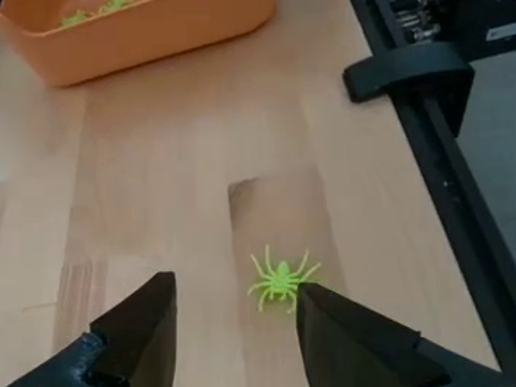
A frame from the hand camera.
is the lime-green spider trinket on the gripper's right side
Yes.
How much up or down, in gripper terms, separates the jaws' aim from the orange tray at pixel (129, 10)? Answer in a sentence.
For the arm to point straight at the orange tray, its up/down shift in the gripper's own frame is 7.7 cm up.
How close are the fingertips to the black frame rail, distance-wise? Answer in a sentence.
The black frame rail is located 15.3 cm from the end effector's fingertips.
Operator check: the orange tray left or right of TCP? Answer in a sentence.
In the photo, the orange tray is found to the left of the gripper.
